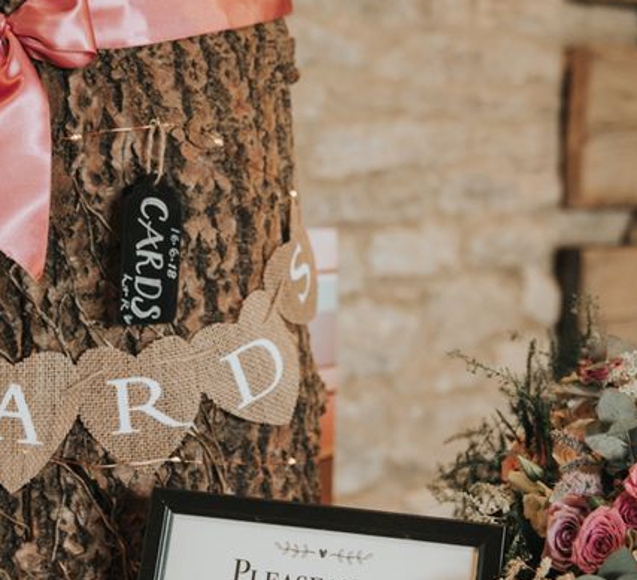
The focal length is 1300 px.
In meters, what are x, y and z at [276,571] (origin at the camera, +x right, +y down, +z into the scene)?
(-0.03, 0.23, 1.04)

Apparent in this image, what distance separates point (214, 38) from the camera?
44.9 inches

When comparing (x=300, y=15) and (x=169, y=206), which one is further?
(x=300, y=15)

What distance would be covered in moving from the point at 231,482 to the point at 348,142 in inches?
52.8

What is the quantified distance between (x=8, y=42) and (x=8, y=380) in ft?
0.93

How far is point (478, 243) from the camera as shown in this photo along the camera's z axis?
269 centimetres

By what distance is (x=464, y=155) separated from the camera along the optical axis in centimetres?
265

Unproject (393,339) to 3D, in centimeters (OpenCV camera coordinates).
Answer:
(15, 10, 254)

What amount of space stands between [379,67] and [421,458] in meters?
0.78

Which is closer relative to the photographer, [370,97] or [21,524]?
[21,524]

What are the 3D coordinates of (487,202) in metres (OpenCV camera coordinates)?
(0.35, -0.18, 2.69)

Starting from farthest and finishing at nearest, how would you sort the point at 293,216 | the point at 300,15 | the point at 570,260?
the point at 570,260, the point at 300,15, the point at 293,216

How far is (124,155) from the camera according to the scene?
1.11 meters

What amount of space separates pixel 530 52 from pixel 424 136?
1.14 feet

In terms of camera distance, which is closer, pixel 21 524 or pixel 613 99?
pixel 21 524

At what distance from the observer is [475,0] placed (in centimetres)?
263

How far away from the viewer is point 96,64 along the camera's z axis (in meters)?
1.10

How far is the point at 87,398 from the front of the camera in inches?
43.9

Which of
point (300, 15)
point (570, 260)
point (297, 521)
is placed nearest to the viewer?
point (297, 521)

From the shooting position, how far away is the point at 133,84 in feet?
3.64

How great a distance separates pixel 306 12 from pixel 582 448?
1.48 m

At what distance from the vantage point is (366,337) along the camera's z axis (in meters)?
2.50

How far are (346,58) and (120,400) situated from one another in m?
1.42
